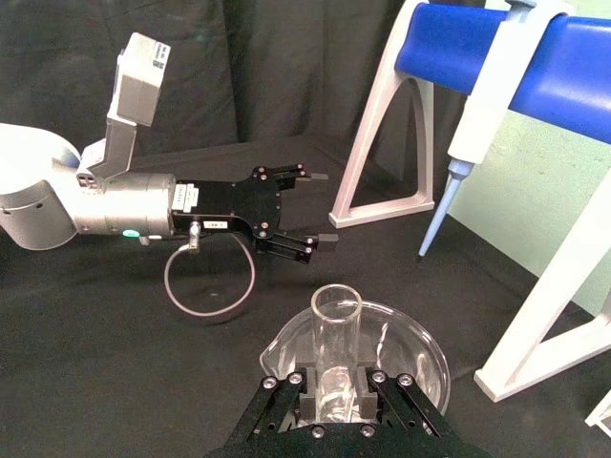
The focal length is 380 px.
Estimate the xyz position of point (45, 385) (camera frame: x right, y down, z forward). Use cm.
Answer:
(-21.9, 13.1, 31.4)

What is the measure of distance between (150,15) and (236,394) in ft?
1.922

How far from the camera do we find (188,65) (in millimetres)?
651

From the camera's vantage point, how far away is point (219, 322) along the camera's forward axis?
1.232ft

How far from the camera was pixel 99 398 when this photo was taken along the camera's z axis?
306 mm

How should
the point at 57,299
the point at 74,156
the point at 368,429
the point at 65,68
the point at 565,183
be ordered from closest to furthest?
the point at 368,429
the point at 74,156
the point at 57,299
the point at 65,68
the point at 565,183

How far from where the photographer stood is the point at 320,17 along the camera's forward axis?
0.688 meters

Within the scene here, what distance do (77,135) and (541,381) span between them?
76.2cm

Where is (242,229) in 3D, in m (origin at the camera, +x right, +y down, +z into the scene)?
(-0.057, 0.000, 0.350)

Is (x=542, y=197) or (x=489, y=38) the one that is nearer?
(x=489, y=38)

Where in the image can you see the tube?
(337,320)

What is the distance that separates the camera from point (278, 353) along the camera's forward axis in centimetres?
19.1

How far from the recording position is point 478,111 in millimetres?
291

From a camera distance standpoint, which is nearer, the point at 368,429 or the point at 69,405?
the point at 368,429

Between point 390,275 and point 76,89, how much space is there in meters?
0.589

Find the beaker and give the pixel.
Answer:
(421,349)

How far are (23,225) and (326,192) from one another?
40.7 centimetres

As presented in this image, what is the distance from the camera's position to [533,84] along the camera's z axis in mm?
281

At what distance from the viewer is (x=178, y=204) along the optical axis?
0.332m
